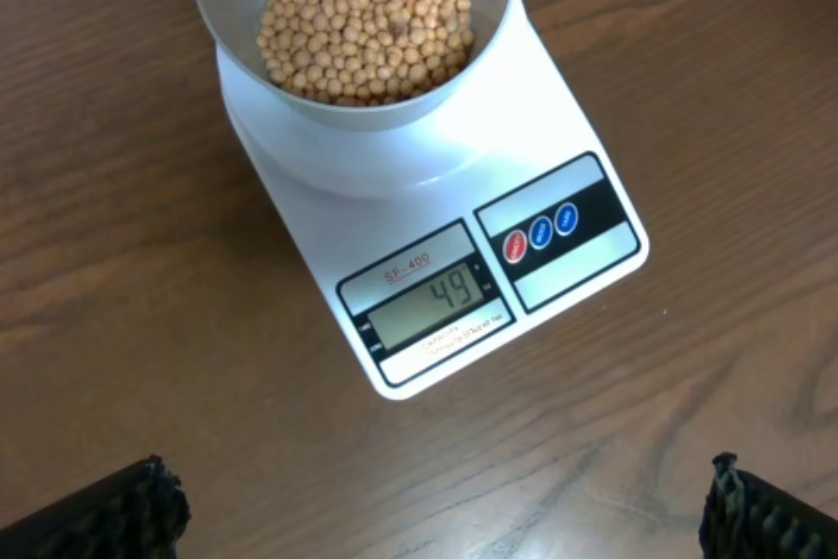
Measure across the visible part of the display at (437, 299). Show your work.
Physical size ~ 5.1 cm
Edge pixels: (376, 330), (475, 281)
Apparent size = sqrt((475 - 376)**2 + (330 - 281)**2) = 110 px
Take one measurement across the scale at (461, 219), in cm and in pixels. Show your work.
Physical size ~ 15.0 cm
Edge pixels: (291, 233), (566, 86)
Apparent size = sqrt((566 - 291)**2 + (233 - 86)**2) = 312 px
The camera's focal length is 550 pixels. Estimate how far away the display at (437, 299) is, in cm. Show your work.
Distance from the camera = focal length * physical size / apparent size = 550 * 5.1 / 110 = 25.5 cm
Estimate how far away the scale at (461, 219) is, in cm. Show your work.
Distance from the camera = focal length * physical size / apparent size = 550 * 15.0 / 312 = 26.4 cm
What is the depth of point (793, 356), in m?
0.286
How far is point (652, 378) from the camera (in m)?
0.279
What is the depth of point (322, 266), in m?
0.250
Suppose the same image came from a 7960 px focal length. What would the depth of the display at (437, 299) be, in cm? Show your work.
Distance from the camera = focal length * physical size / apparent size = 7960 * 5.1 / 110 = 369.1 cm
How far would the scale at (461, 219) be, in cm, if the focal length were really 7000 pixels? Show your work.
Distance from the camera = focal length * physical size / apparent size = 7000 * 15.0 / 312 = 336.5 cm
